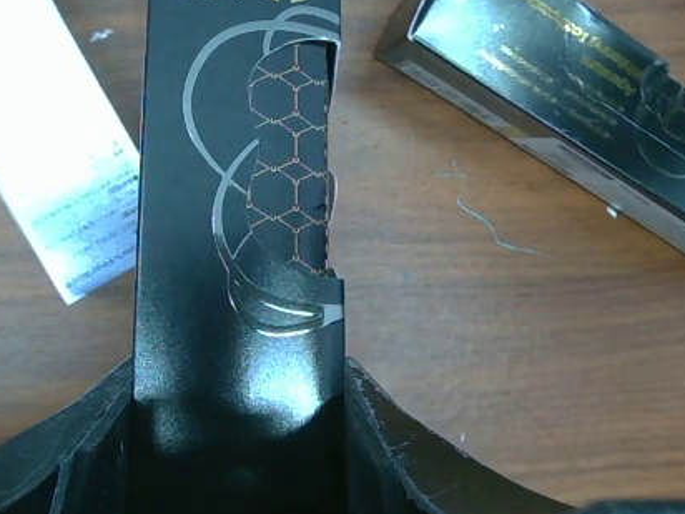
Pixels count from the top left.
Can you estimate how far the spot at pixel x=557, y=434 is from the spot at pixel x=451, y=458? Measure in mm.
210 mm
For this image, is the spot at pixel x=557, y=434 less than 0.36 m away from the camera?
yes
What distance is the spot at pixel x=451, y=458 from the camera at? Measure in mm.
90 mm
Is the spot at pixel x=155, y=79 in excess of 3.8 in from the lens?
yes
